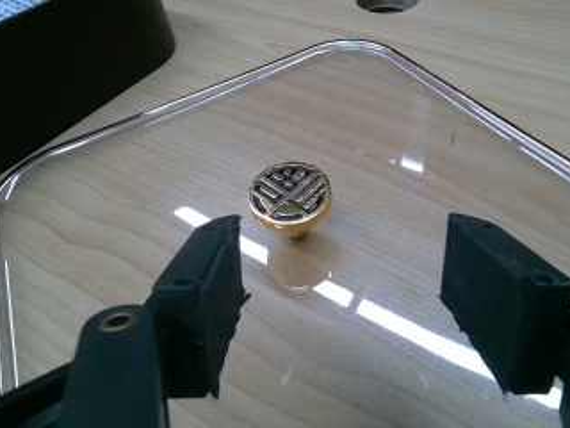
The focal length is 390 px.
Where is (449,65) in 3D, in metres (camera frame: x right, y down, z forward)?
(0.107, -0.096, 0.243)

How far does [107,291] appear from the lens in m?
0.17

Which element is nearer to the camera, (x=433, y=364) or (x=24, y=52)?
(x=433, y=364)

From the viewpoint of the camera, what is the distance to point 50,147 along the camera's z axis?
0.24m

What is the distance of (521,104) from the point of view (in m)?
0.21

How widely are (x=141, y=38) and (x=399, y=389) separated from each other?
10.03 inches

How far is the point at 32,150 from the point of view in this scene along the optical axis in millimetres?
235

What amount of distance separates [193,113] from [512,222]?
0.19 meters

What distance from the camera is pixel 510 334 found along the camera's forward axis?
0.07 metres

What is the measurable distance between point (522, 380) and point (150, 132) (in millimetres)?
220

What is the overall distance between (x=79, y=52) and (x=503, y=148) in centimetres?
24.2

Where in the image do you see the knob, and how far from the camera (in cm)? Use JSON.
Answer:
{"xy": [289, 193], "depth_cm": 15.1}

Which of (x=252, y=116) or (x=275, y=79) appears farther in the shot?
(x=275, y=79)

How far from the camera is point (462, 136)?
200mm

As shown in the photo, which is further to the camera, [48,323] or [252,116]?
[252,116]

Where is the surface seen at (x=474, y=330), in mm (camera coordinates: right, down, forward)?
(43, 26, 85)

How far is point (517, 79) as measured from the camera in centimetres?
22.5

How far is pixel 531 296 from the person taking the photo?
0.215ft
